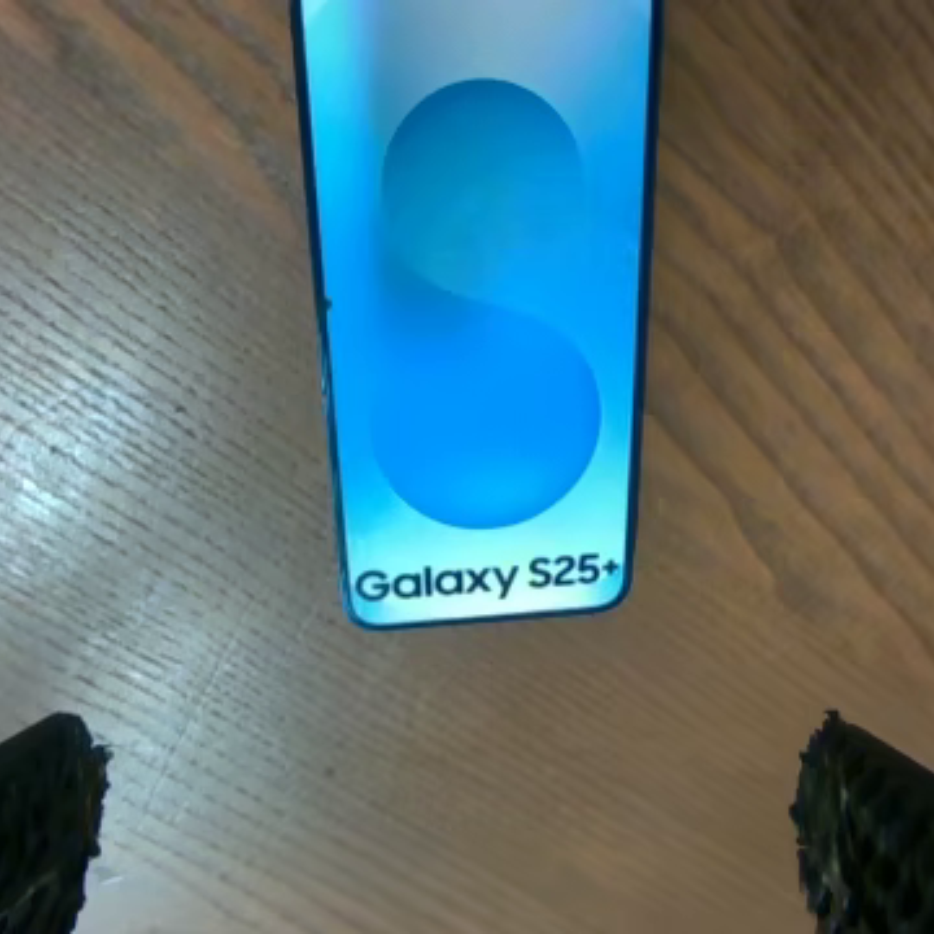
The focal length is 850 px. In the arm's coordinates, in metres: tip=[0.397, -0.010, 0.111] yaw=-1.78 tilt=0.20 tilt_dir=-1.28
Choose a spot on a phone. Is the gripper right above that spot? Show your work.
Phone: pixel (478, 99)
Going straight down, the gripper lands at: (372, 445)
Offset right in the picture ~ 0.023 m
Offset up in the picture ~ 0.075 m
Picture right, in the arm's axes = (cos(yaw), sin(yaw)) = (cos(-1.78), sin(-1.78)) = (-0.208, -0.978)
Picture up, in the arm's axes = (-sin(yaw), cos(yaw)) = (0.978, -0.208)
Move = offset right * picture right + offset up * picture up = 0.023 * (-0.208, -0.978) + 0.075 * (0.978, -0.208) = (0.069, -0.038) m
Target = tip + move = (0.397, -0.010) + (0.069, -0.038) = (0.466, -0.048) m
Distance to move = sqrt(0.069**2 + (-0.038)**2) = 0.079 m
Lined up (within 0.02 m)? 0.079 >= 0.02, so no
